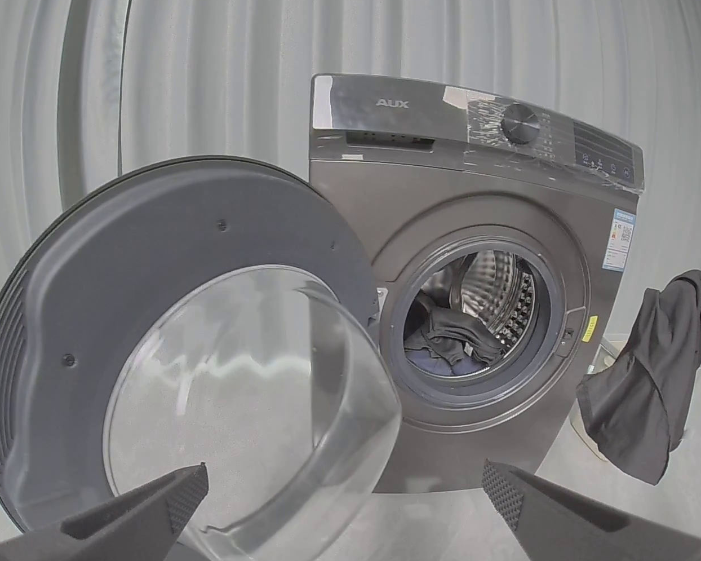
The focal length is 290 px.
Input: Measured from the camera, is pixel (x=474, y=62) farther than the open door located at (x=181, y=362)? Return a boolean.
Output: True
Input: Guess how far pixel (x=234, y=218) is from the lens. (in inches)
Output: It's roughly 7.9 in from the lens.
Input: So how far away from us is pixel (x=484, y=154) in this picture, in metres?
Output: The camera is 0.389 m from pixel (x=484, y=154).
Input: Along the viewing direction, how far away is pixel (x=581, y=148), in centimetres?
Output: The camera is 38.4 cm from pixel (x=581, y=148).
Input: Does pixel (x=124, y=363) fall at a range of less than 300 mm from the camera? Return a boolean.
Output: True
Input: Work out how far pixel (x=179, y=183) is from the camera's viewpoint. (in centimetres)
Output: Maybe 16.5 cm.
